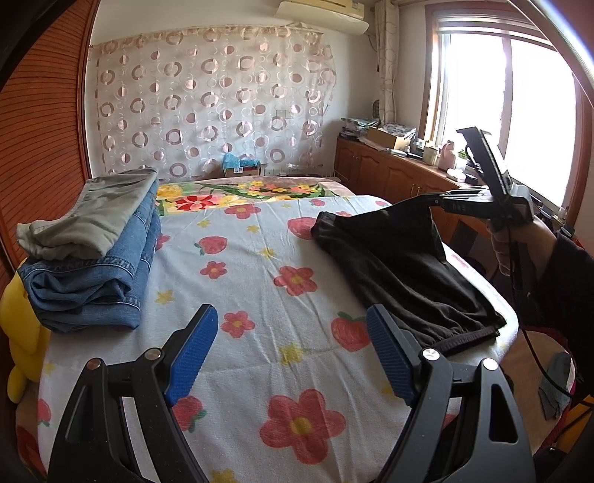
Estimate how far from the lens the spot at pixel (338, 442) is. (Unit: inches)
5.0in, roughly.
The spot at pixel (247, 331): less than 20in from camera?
Yes.
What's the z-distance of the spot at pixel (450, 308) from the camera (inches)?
Close to 9.0in.
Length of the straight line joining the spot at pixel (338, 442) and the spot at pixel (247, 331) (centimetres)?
About 13.4cm apart.
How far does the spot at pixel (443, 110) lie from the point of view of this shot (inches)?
Somewhere near 51.5in.
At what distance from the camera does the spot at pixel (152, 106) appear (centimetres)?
132.3cm or so.
